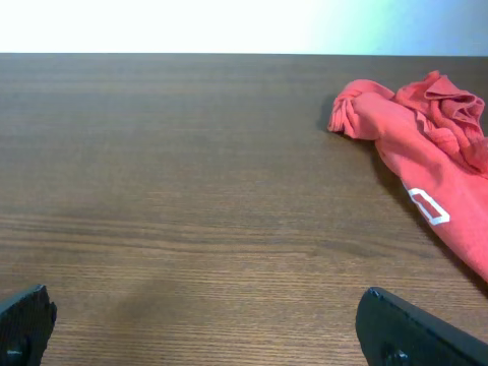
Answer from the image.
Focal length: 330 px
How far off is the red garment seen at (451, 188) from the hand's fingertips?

approx. 28.6 cm

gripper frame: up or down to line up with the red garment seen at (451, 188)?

down

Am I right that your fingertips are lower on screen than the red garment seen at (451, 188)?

yes

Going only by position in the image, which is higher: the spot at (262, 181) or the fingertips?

the spot at (262, 181)

